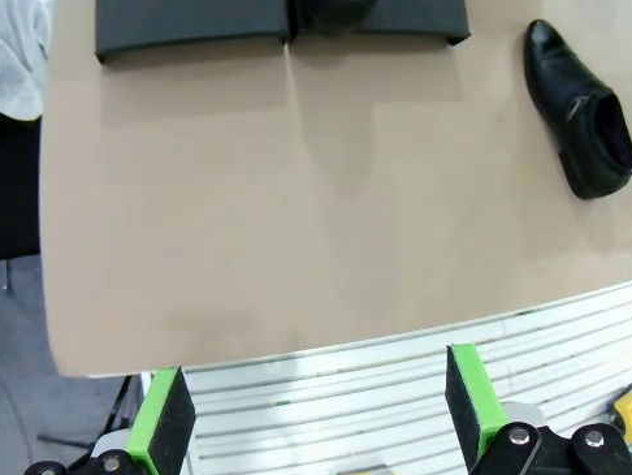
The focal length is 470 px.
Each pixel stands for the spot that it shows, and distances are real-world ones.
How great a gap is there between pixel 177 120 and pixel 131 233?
0.455 feet

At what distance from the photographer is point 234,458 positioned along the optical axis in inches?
23.29

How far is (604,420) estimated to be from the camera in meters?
0.677

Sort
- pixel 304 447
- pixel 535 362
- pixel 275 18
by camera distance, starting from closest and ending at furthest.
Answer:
pixel 275 18
pixel 304 447
pixel 535 362

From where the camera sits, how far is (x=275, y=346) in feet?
1.610

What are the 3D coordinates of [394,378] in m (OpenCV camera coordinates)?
(0.111, 0.198, 0.643)

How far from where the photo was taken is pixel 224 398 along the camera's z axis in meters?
0.605

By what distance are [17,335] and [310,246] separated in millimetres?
1185

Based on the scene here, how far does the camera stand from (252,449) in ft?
1.962

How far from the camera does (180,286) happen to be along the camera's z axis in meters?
0.486

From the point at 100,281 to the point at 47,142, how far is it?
0.179 meters

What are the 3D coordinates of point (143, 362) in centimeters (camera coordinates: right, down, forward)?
(-18.2, 13.2, 46.7)

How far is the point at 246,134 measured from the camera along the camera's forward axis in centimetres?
52.4

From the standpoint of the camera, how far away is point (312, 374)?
62.8 centimetres

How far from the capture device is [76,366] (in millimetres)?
454

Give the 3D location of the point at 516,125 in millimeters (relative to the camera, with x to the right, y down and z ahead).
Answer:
(269, -149, 582)

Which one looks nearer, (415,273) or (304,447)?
(415,273)

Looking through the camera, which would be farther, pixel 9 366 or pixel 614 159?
pixel 9 366

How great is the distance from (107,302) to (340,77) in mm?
375

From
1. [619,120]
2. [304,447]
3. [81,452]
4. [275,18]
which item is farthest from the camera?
[81,452]

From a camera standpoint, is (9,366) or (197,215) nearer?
(197,215)

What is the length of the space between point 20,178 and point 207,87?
679 millimetres

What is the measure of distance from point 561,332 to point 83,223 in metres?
0.712
